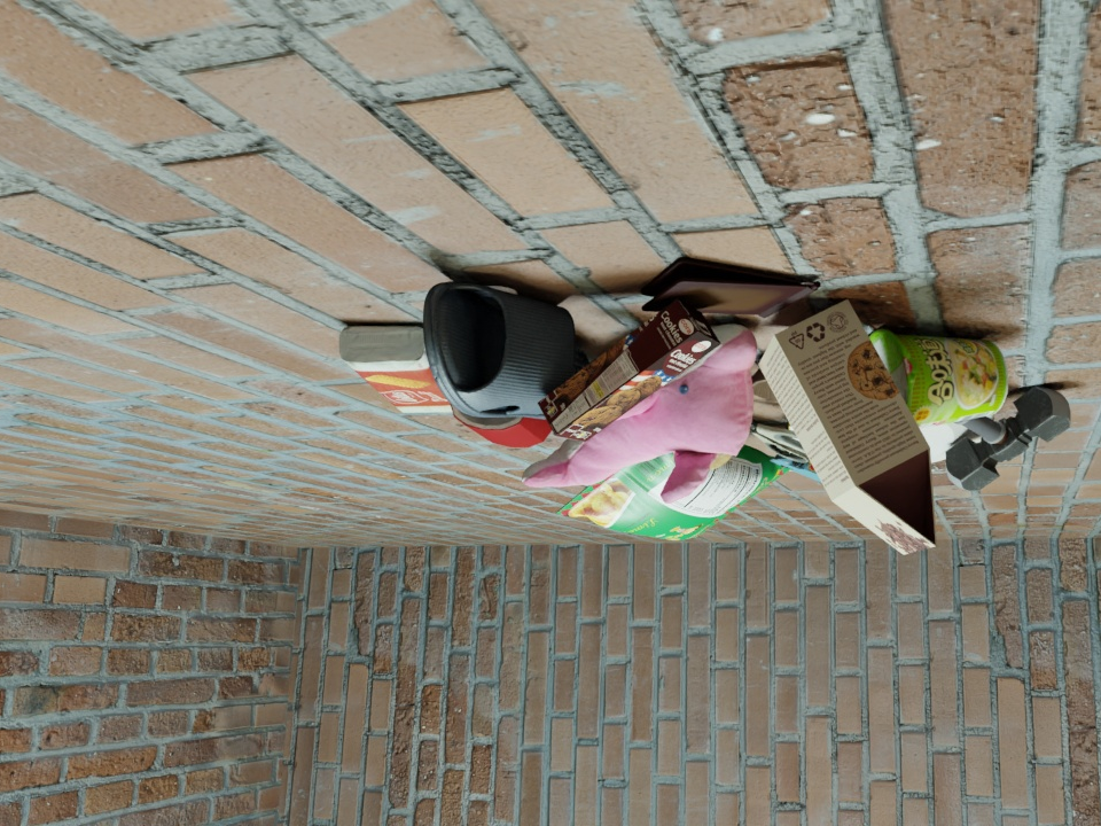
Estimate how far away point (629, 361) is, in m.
0.818
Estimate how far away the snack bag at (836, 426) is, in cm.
87.9
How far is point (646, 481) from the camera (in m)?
1.272
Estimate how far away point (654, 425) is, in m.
0.911
